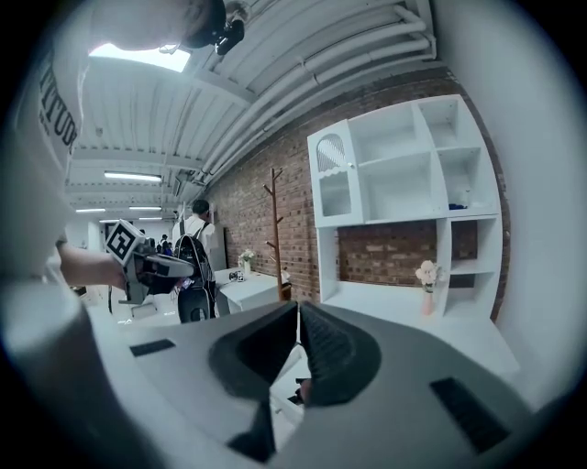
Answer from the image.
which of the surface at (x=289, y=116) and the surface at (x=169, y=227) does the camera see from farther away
the surface at (x=169, y=227)

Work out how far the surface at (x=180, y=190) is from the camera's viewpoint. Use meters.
3.09 m

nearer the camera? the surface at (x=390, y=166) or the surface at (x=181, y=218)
the surface at (x=390, y=166)

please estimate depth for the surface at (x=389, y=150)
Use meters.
0.75 m

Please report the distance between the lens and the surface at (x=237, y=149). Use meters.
1.77 m

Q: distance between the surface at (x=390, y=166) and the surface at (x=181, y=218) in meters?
4.06 m

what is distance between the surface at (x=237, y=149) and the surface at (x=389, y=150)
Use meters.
1.96 m

